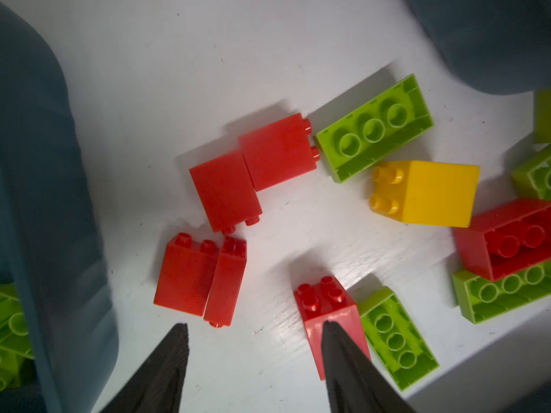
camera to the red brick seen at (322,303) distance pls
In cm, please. 14.5 cm.
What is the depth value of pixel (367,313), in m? 0.158 m.
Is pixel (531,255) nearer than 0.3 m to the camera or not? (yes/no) Yes.
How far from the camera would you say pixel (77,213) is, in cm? 12.2 cm.
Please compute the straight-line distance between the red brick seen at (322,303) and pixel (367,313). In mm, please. 35 mm.
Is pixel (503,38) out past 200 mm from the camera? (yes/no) No.
